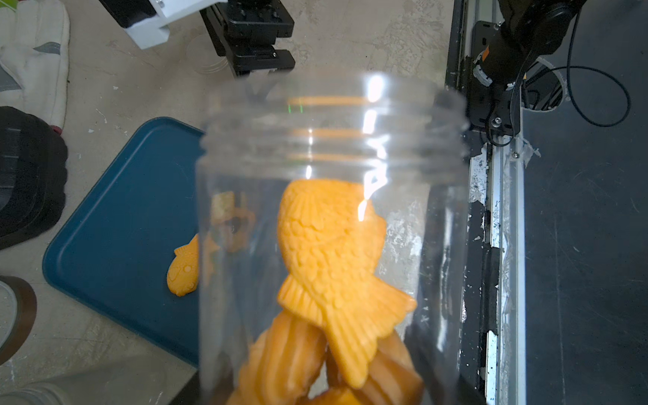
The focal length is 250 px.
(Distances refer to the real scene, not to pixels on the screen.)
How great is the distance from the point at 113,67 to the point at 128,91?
5.4 centimetres

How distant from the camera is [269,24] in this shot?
0.228 meters

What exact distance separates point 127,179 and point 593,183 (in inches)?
23.96

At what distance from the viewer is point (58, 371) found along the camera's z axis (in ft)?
0.863

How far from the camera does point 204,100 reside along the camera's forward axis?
36.8 centimetres

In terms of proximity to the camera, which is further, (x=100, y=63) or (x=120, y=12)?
(x=100, y=63)

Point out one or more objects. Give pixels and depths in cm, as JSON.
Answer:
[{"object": "tray", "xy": [118, 209], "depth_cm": 31.3}]

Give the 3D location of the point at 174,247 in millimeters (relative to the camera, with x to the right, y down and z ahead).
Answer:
(-176, 50, 299)

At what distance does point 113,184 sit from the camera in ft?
1.059

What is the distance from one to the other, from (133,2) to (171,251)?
226 millimetres

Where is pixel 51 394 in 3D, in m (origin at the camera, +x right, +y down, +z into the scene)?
(-0.174, 0.115, 0.165)

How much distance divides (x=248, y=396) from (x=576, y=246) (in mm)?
405

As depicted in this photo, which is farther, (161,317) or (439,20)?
(439,20)

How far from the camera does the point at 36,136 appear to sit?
0.960ft

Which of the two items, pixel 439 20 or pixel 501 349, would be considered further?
pixel 439 20

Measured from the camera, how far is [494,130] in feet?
1.138

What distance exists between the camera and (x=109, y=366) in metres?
0.265

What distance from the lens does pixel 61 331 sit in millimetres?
274
